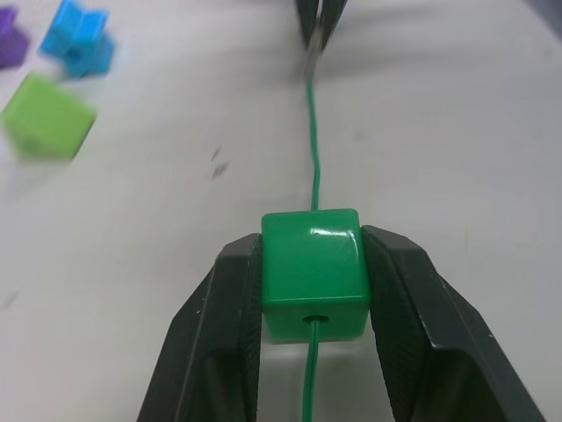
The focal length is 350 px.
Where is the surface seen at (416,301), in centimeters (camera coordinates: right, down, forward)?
(2.5, 1.7, 6.3)

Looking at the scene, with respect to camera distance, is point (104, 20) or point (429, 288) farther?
point (104, 20)

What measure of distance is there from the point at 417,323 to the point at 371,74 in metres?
0.135

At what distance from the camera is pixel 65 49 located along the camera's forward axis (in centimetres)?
18.4

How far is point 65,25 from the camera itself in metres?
0.181

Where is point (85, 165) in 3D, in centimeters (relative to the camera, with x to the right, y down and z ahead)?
(-9.4, -2.2, 16.7)

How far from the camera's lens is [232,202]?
0.465ft

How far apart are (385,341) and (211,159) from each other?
0.108 metres

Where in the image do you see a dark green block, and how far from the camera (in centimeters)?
[313,272], 8.8 centimeters

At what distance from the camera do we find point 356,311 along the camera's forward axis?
0.088 m

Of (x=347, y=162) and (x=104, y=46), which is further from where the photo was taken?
(x=104, y=46)

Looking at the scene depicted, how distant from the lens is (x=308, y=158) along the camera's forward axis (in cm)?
14.5

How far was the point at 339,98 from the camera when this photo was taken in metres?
0.159

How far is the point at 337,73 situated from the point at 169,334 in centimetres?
14.4

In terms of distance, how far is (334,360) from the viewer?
0.334ft

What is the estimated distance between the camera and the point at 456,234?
121 mm

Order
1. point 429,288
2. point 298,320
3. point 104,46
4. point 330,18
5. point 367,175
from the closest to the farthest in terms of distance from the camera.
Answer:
1. point 429,288
2. point 298,320
3. point 367,175
4. point 330,18
5. point 104,46

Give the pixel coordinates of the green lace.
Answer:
(317, 169)

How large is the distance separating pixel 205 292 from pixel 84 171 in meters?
0.127
